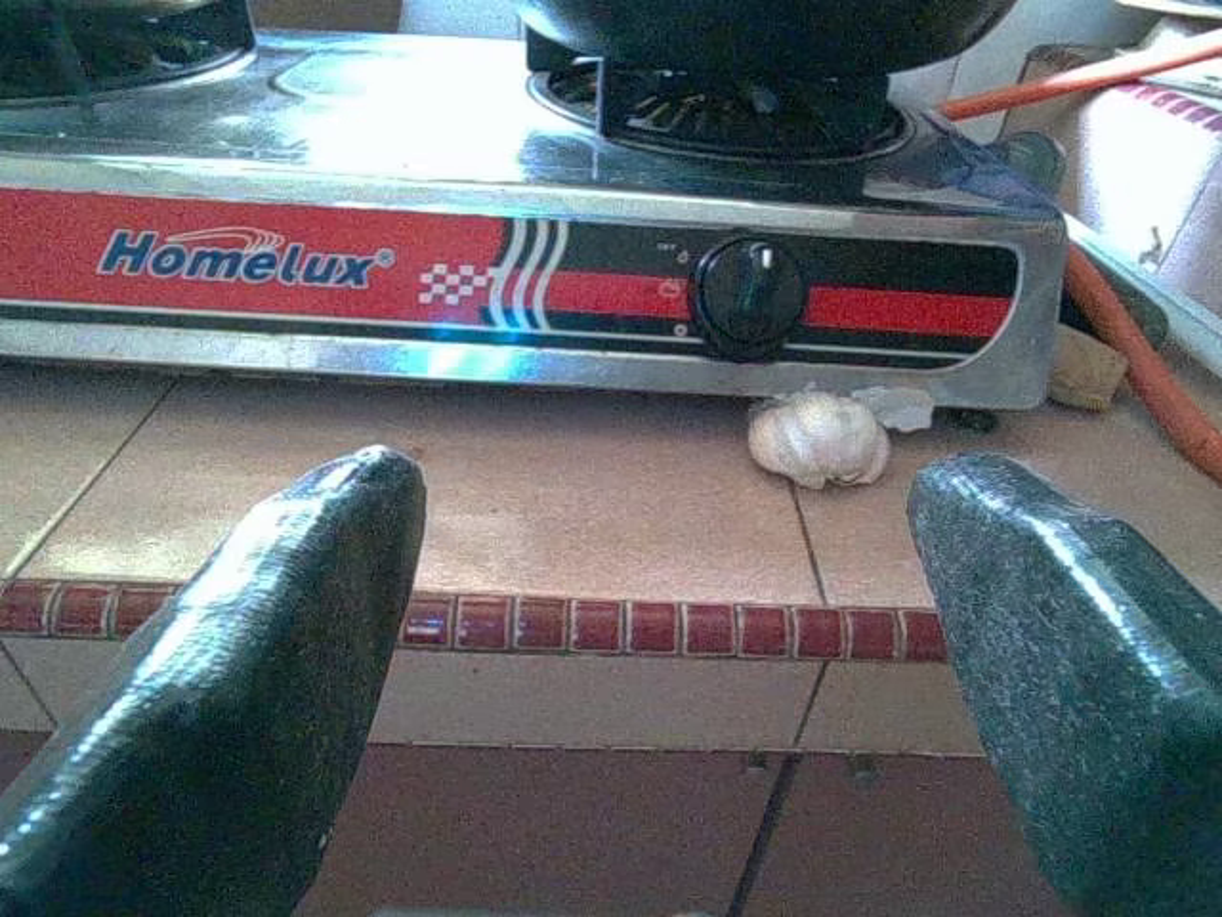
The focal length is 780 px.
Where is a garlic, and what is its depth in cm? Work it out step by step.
Position in the image: (812, 438)
Edges: (749, 440), (888, 440)
Apparent size = 888 − 749 = 139 px
Physical size ≈ 5.6 cm
Depth = focal length × physical size / apparent size = 780 × 5.6 / 139 = 31.4 cm
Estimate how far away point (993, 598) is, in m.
0.082
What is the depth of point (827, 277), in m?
0.315
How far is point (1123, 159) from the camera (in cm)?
52.0
